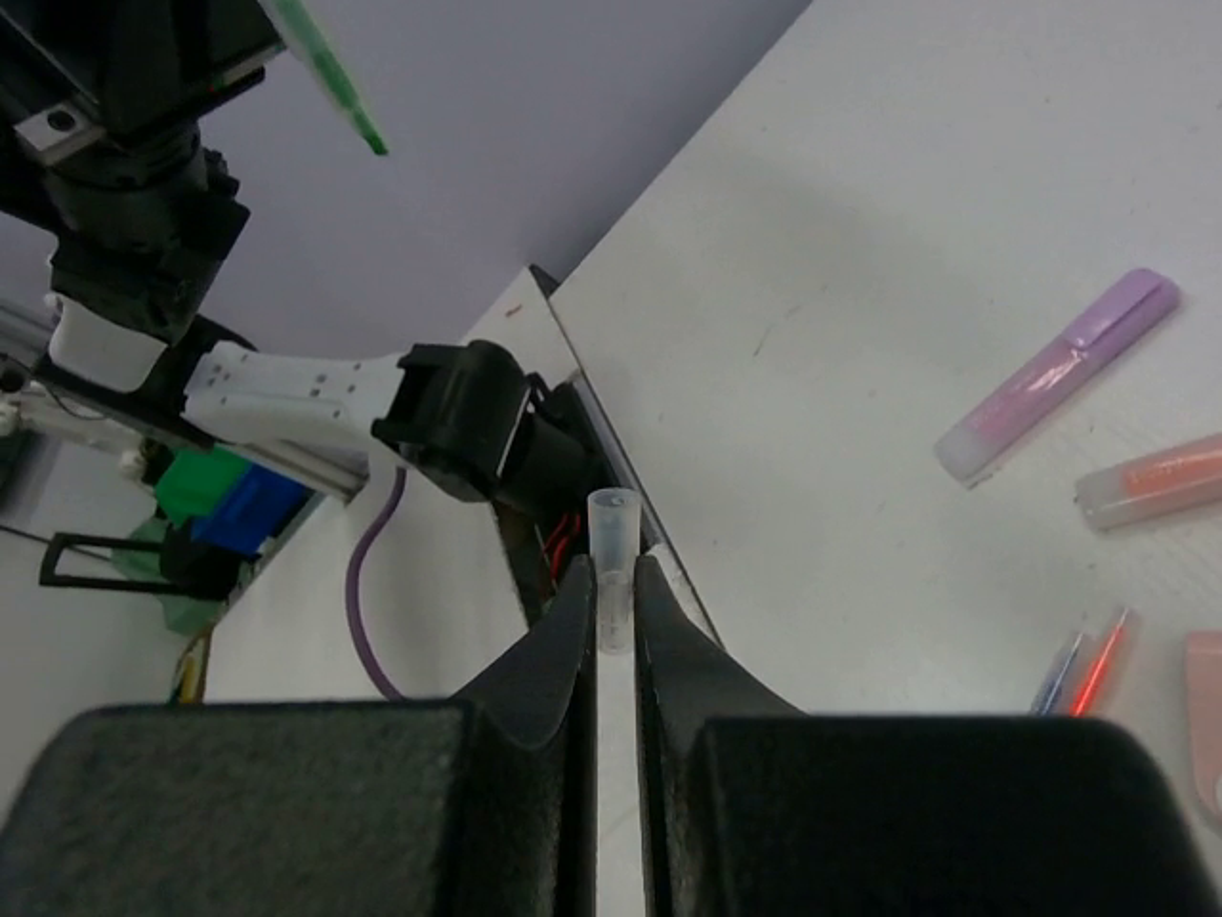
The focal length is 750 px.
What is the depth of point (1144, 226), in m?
0.34
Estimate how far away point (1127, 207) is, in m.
0.35
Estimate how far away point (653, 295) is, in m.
0.59
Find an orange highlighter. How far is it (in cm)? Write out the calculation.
Location: (1177, 478)
Edges: (1146, 458), (1162, 515)
Size in the image = sqrt((1162 - 1146)**2 + (515 - 458)**2) = 59 px
Physical size ~ 2.3 cm
Distance = focal length * physical size / size in the image = 750 * 2.3 / 59 = 29.2 cm
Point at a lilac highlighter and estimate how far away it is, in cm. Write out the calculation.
Location: (1142, 297)
Edges: (1039, 353), (1071, 390)
Size in the image = sqrt((1071 - 1039)**2 + (390 - 353)**2) = 49 px
Physical size ~ 2.2 cm
Distance = focal length * physical size / size in the image = 750 * 2.2 / 49 = 33.7 cm
